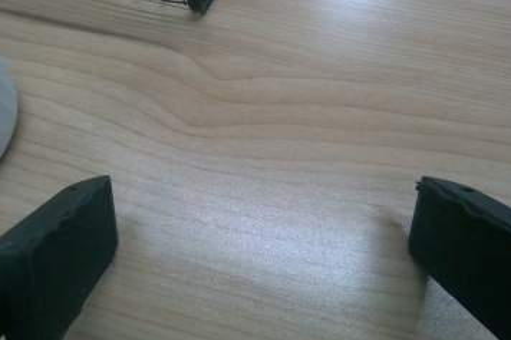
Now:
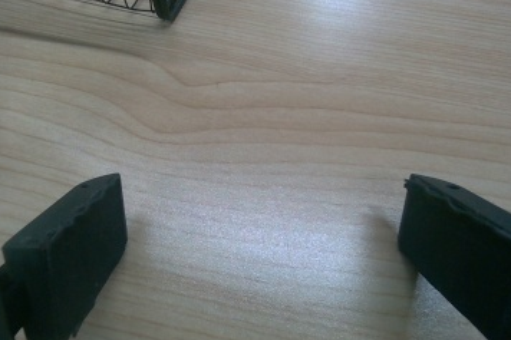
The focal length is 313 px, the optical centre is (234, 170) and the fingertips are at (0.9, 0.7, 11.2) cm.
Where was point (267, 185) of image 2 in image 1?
[302, 182]
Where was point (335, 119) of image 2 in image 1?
[369, 118]
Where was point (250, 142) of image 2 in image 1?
[284, 139]
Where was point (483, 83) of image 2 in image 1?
out of view
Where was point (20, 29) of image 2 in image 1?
[52, 17]
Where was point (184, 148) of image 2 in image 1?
[217, 142]
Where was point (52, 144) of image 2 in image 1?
[84, 133]
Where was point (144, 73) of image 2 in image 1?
[176, 65]
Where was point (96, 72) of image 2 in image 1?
[128, 63]
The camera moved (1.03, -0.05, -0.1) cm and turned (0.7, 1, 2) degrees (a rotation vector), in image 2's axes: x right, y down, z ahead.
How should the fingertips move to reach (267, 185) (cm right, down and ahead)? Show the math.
Match in image 1: (302, 182)
Lens distortion: small
Corrected for the turn = (302, 182) rotated by (-0.7, -1, -2) degrees = (297, 184)
Shift in x = 297 - 267 = 30 px
Pixels from centre = 297 - 234 = 63 px
Depth = (focal length × move right - pixels from centre × move ahead) / shift = (313 × 1.03 - 63 × (-0.1)) / 30 = (322.39 - (-6.3)) / 30 = 328.69 / 30 = 11.0 cm
Right of the camera = (x - centre x) × depth / focal length = (267 - 234) × 11.0 / 313 = 1.2 cm
Down from the camera = (y - centre y) × depth / focal length = (185 - 170) × 11.0 / 313 = 0.5 cm
From the fingertips = (right, down, depth) - fingertips = (1.2, 0.5, 11.0) - (0.9, 0.7, 11.2) = (0.3, -0.2, -0.2) cm
Between the fingers? yes
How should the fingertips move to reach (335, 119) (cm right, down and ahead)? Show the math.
Match in image 1: (369, 118)
Lens distortion: small
Corrected for the turn = (369, 118) rotated by (-0.7, -1, -2) degrees = (360, 118)
Shift in x = 360 - 335 = 25 px
Pixels from centre = 360 - 234 = 126 px
Depth = (focal length × move right - pixels from centre × move ahead) / shift = (313 × 1.03 - 126 × (-0.1)) / 25 = (322.39 - (-12.6)) / 25 = 334.99 / 25 = 13.4 cm
Right of the camera = (x - centre x) × depth / focal length = (335 - 234) × 13.4 / 313 = 4.3 cm
Down from the camera = (y - centre y) × depth / focal length = (119 - 170) × 13.4 / 313 = -2.2 cm
From the fingertips = (right, down, depth) - fingertips = (4.3, -2.2, 13.4) - (0.9, 0.7, 11.2) = (3.4, -2.9, 2.2) cm
Between the fingers? no
